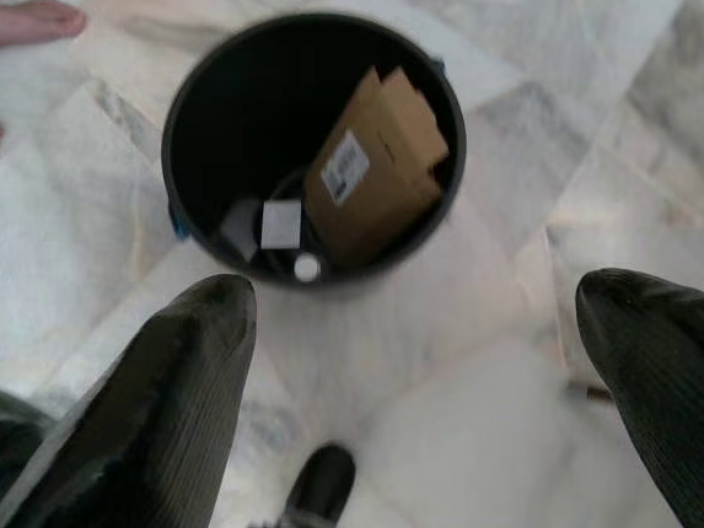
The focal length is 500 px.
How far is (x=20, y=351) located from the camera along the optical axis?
74.1cm

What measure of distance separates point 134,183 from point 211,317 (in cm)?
79.9

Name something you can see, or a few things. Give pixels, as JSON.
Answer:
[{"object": "bin", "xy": [313, 151]}]

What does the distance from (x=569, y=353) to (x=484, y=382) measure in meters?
0.133

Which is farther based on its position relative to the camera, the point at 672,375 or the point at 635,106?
the point at 635,106

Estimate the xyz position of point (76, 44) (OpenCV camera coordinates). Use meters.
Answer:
(-0.478, -0.381, 0.862)

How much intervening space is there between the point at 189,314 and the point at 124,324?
0.742 meters

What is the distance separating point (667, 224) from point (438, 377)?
0.435m

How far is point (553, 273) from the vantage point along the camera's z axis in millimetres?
746

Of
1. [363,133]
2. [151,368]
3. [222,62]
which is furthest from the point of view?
[363,133]

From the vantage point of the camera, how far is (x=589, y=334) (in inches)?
3.93

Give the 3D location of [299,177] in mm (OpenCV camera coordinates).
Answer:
(-82, -132, 757)

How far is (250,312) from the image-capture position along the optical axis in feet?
0.328

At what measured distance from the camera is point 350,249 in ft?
2.187

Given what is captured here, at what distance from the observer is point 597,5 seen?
2.762ft

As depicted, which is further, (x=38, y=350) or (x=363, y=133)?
(x=38, y=350)

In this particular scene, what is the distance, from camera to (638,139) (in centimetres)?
79.6

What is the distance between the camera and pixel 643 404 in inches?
3.19
